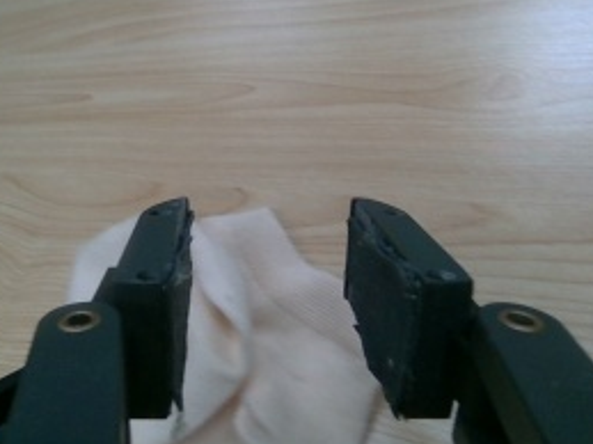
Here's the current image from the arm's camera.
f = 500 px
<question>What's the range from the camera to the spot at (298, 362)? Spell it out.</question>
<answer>one hundred fifty-one millimetres</answer>
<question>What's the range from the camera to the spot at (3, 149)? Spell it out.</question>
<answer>two hundred fifty-two millimetres</answer>
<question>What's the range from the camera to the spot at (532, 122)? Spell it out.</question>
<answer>one hundred eighty-five millimetres</answer>
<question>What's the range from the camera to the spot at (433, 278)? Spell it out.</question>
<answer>seventy-six millimetres</answer>
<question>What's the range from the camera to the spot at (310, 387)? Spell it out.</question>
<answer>one hundred forty-six millimetres</answer>
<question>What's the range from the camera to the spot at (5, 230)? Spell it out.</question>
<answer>two hundred fifteen millimetres</answer>
